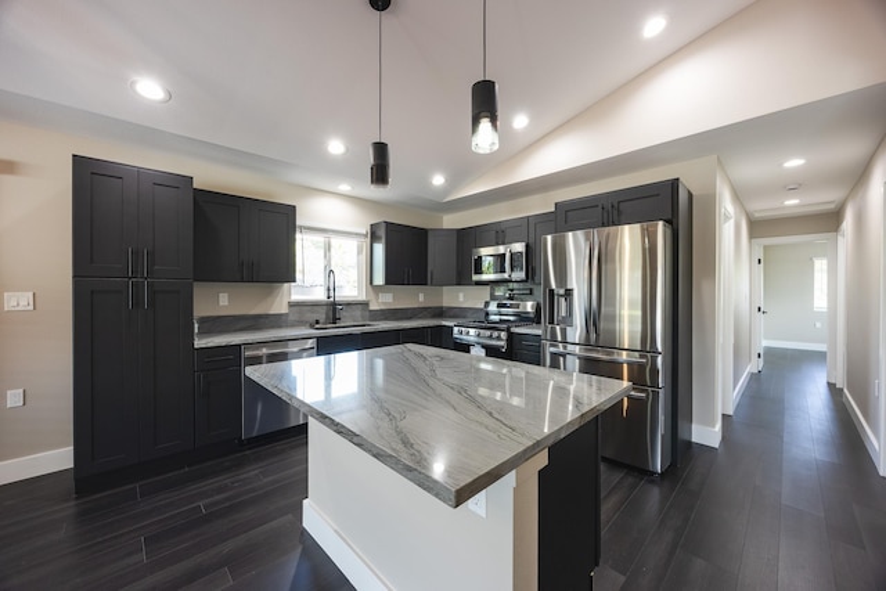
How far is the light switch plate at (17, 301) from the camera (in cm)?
249.8
